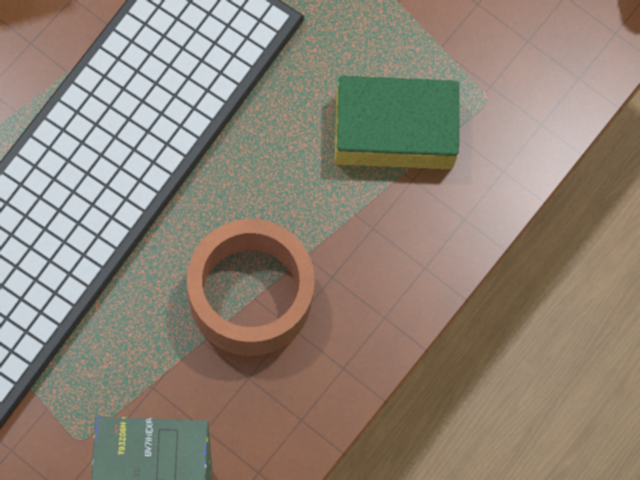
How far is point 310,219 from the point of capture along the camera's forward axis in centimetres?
142.8

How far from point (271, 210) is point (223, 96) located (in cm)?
10.2

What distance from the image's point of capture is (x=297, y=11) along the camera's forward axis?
1.47 meters

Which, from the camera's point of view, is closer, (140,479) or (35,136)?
(140,479)

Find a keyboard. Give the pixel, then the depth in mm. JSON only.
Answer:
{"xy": [116, 160], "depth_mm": 1417}

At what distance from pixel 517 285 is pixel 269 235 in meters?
0.80

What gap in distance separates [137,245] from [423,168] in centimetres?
24.3

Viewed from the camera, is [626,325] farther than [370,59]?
Yes

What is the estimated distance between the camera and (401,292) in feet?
4.64

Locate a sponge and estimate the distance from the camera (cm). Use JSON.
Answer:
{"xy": [397, 122], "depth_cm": 141.4}

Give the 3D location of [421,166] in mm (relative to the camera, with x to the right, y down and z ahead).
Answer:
(83, -60, 1439)

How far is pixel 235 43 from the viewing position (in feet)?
4.76

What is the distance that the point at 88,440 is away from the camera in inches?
53.84

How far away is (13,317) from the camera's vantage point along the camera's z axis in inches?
54.15

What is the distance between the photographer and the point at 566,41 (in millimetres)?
1485

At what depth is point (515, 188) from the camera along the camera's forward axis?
1444 mm

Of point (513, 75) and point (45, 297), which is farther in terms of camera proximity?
point (513, 75)

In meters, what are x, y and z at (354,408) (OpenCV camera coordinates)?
(0.027, 0.133, 1.384)

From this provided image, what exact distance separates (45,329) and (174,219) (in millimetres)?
139
